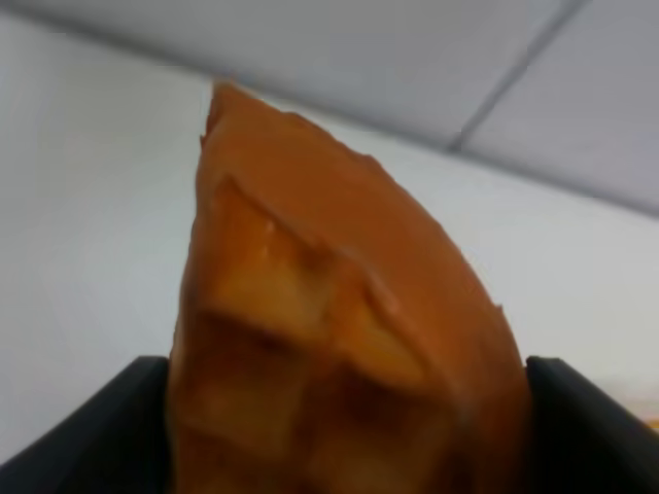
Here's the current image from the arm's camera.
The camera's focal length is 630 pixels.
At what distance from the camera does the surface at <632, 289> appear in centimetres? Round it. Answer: 46 centimeters.
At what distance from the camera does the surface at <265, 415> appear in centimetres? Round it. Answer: 10 centimeters.
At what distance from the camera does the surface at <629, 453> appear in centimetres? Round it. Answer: 9 centimeters.
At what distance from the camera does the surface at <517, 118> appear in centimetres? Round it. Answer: 42 centimeters.
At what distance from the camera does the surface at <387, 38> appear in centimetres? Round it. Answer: 38 centimeters.
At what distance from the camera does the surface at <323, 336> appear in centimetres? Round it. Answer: 10 centimeters.
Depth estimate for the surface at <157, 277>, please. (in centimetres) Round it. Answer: 43 centimeters.
